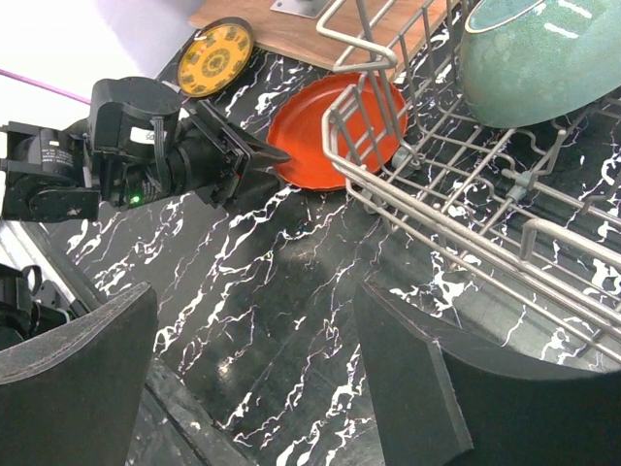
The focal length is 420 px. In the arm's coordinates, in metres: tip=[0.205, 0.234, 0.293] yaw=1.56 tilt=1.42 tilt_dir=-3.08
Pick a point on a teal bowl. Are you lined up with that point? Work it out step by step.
Teal bowl: pixel (553, 52)
Going straight down, the gripper lands at: (390, 404)
Error right in the picture ≈ 0.173 m
Error up in the picture ≈ 0.206 m
Picture right, in the arm's axes = (cos(yaw), sin(yaw)) = (cos(1.56), sin(1.56)) = (0.011, 1.000)
Picture up, in the arm's axes = (-sin(yaw), cos(yaw)) = (-1.000, 0.011)
Move = error right · picture right + error up · picture up = 0.173 · (0.011, 1.000) + 0.206 · (-1.000, 0.011) = (-0.204, 0.175) m
New position = tip + move = (0.205, 0.234) + (-0.204, 0.175) = (0.001, 0.409) m
Length of the move = √((-0.204)² + 0.175²) = 0.269 m
Lined up (within 0.02 m)? 0.269 ≥ 0.02, so no
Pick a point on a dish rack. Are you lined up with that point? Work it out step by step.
Dish rack: pixel (488, 193)
Going straight down, the gripper lands at: (390, 404)
Error right in the picture ≈ 0.126 m
Error up in the picture ≈ 0.184 m
Picture right, in the arm's axes = (cos(yaw), sin(yaw)) = (cos(1.56), sin(1.56)) = (0.011, 1.000)
Picture up, in the arm's axes = (-sin(yaw), cos(yaw)) = (-1.000, 0.011)
Move = error right · picture right + error up · picture up = 0.126 · (0.011, 1.000) + 0.184 · (-1.000, 0.011) = (-0.183, 0.128) m
New position = tip + move = (0.205, 0.234) + (-0.183, 0.128) = (0.022, 0.362) m
Length of the move = √((-0.183)² + 0.128²) = 0.223 m
Lined up (within 0.02 m)? 0.223 ≥ 0.02, so no
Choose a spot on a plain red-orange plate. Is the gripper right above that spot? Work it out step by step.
Plain red-orange plate: pixel (293, 136)
Going straight down, the gripper lands at: (390, 404)
Error right in the picture ≈ -0.069 m
Error up in the picture ≈ 0.333 m
Picture right, in the arm's axes = (cos(yaw), sin(yaw)) = (cos(1.56), sin(1.56)) = (0.011, 1.000)
Picture up, in the arm's axes = (-sin(yaw), cos(yaw)) = (-1.000, 0.011)
Move = error right · picture right + error up · picture up = -0.069 · (0.011, 1.000) + 0.333 · (-1.000, 0.011) = (-0.334, -0.065) m
New position = tip + move = (0.205, 0.234) + (-0.334, -0.065) = (-0.129, 0.169) m
Length of the move = √((-0.334)² + (-0.065)²) = 0.340 m
Lined up (within 0.02 m)? 0.340 ≥ 0.02, so no
